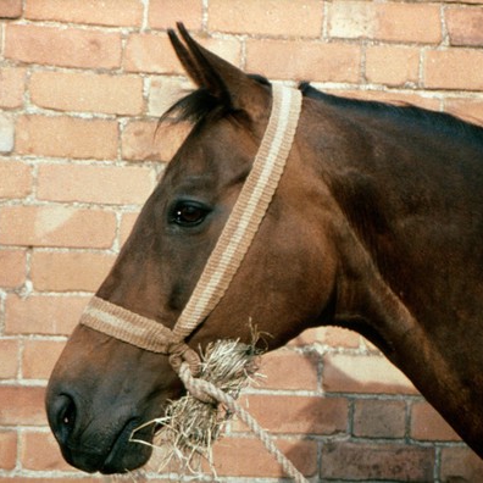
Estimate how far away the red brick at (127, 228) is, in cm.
245.7
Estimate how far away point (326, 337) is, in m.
2.498
